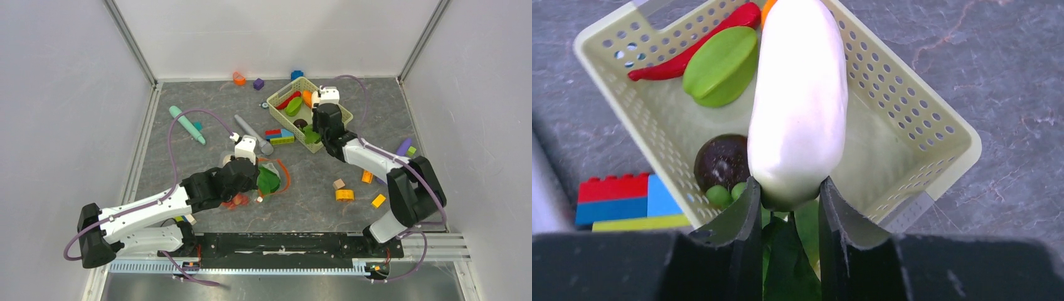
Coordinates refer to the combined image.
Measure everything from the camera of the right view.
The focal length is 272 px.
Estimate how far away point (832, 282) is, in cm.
7.7
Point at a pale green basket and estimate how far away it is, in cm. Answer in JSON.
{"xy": [933, 131], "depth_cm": 24.4}
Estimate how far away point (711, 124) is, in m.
0.297
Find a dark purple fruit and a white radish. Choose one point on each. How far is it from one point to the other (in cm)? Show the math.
Dark purple fruit: pixel (721, 160), depth: about 22.6 cm
White radish: pixel (798, 101), depth: about 12.7 cm
Gap in the image plane: about 7.0 cm
Depth gap = 22.6 - 12.7 = 9.9 cm
Total distance = sqrt(gap in the image plane^2 + depth gap^2) = sqrt(7.0^2 + 9.9^2) = 12.1 cm
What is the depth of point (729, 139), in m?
0.235
